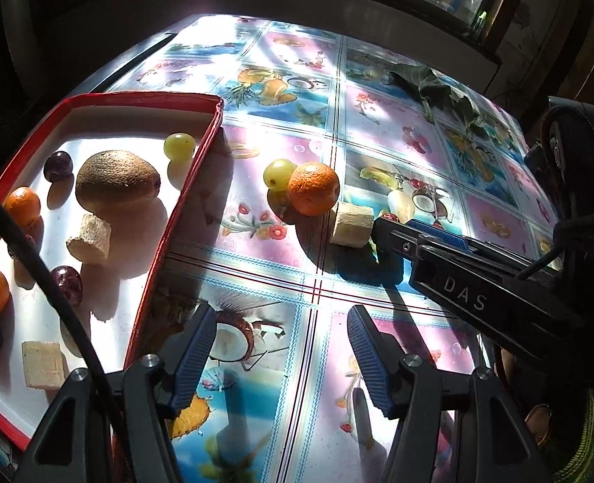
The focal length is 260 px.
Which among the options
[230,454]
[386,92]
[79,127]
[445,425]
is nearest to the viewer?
[230,454]

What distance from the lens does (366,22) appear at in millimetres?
850

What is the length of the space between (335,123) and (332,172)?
0.381 feet

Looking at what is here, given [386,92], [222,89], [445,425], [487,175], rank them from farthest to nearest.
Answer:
[386,92] > [487,175] > [222,89] > [445,425]

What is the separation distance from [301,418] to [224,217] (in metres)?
0.14

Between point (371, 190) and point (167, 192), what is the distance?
0.16 metres

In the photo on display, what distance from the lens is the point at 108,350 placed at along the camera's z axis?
113 millimetres

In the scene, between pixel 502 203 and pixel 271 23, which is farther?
pixel 271 23

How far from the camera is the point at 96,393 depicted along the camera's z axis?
0.06 meters

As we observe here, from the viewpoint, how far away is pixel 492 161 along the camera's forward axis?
0.31 meters

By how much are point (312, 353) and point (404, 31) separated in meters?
1.35

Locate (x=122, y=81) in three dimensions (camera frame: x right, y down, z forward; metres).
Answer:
(-0.234, -0.221, 0.249)

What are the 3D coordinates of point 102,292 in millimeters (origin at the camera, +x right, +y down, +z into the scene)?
(-120, 32, 128)

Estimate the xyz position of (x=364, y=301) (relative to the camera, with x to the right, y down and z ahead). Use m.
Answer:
(0.044, 0.039, 0.164)

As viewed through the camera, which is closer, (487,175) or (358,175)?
(358,175)

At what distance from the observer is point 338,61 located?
0.35 metres

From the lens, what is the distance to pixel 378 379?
3.09 inches

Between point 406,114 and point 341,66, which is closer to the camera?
point 406,114

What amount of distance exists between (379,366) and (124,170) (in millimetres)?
169

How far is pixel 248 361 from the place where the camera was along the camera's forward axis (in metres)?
0.13

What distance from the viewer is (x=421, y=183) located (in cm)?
23.2

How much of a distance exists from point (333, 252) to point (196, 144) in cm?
14.3

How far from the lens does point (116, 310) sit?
0.13m
